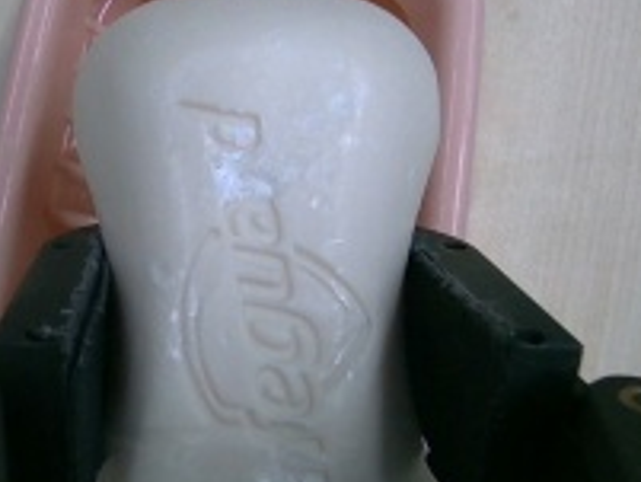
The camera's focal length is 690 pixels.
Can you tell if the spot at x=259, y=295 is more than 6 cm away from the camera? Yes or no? yes
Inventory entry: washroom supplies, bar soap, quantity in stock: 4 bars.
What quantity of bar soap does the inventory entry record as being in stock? The inventory entry records 4 bars of soap in stock.
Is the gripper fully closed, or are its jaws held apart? Held apart
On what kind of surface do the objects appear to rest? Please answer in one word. Table
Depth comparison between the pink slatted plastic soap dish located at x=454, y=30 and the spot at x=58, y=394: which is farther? The pink slatted plastic soap dish located at x=454, y=30, I'd say.
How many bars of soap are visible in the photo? One bar
